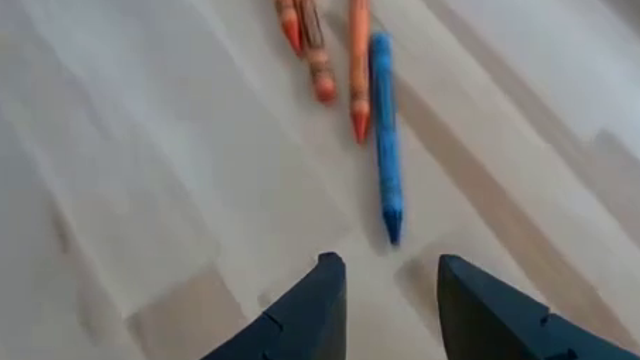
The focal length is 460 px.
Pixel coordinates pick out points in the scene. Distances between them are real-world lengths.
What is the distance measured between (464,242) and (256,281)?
8.2cm

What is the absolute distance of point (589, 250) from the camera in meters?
0.17

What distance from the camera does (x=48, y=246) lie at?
183 millimetres

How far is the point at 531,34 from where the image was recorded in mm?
204

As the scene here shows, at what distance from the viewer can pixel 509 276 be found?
171 millimetres

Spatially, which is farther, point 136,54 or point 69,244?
point 136,54

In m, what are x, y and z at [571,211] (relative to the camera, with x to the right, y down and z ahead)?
(0.102, 0.013, 0.178)

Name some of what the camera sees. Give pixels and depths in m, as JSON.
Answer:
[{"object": "blue crayon", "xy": [384, 132], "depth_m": 0.185}]

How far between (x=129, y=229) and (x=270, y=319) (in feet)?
0.43

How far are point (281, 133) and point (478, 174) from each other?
8.3cm

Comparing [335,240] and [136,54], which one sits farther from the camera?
[136,54]

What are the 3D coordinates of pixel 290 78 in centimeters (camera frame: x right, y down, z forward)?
(-1.2, -4.4, 20.1)

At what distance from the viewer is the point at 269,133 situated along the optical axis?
0.19 m

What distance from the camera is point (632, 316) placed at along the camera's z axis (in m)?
0.16

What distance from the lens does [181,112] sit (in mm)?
198

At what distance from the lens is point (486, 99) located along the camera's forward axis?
195 millimetres

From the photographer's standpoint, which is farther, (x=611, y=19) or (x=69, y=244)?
(x=611, y=19)

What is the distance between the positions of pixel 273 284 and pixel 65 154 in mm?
101
